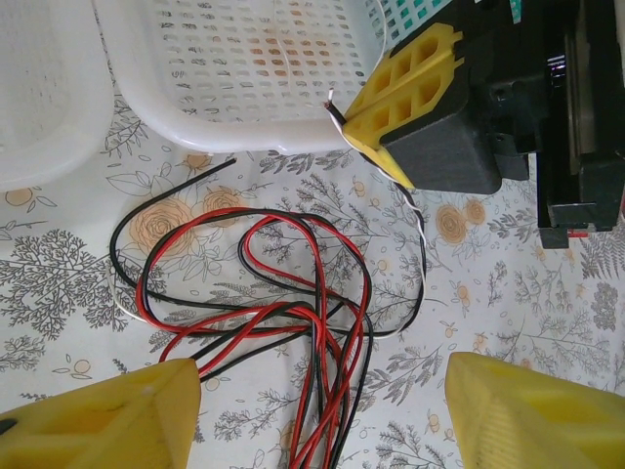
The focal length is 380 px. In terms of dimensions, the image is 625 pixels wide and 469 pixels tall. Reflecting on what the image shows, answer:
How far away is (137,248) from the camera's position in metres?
0.23

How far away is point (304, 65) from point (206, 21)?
82mm

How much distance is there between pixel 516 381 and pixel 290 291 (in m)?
0.21

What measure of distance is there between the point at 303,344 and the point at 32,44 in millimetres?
228

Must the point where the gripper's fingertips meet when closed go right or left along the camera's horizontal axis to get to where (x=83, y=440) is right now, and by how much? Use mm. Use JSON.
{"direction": "left", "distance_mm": 39}

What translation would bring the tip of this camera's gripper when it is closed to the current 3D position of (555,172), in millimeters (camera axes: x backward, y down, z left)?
(-24, -54, -73)

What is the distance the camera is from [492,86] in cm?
11.1

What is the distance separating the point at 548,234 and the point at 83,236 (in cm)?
23.7

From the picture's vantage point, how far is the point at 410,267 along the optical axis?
13.09 inches

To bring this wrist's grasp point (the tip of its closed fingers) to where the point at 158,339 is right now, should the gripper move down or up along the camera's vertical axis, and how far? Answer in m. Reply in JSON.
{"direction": "down", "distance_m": 0.029}

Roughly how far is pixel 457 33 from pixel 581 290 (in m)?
0.43

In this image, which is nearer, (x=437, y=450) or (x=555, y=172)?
(x=555, y=172)

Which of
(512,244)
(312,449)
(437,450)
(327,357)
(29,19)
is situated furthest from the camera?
(512,244)

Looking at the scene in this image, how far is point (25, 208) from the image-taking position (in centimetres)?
21.2

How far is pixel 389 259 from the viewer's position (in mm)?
323

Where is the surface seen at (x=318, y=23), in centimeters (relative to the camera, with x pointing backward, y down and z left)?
(-33.5, -18.7, -0.3)

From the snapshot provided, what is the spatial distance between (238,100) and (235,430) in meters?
0.23

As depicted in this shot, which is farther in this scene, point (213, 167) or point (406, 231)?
point (406, 231)

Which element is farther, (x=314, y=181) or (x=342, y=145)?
(x=314, y=181)

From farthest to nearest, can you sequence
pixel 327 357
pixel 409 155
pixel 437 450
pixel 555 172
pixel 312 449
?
1. pixel 437 450
2. pixel 327 357
3. pixel 312 449
4. pixel 409 155
5. pixel 555 172

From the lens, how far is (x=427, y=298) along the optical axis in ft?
1.09

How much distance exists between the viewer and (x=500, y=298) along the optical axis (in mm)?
378

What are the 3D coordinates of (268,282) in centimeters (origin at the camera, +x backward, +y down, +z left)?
(-26.7, 3.3, 3.3)

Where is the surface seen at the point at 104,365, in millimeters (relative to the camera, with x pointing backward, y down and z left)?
(-213, 74, 120)

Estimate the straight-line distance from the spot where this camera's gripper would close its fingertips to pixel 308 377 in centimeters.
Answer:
17.2

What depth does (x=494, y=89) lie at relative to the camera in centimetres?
11.1

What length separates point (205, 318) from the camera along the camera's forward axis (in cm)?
24.4
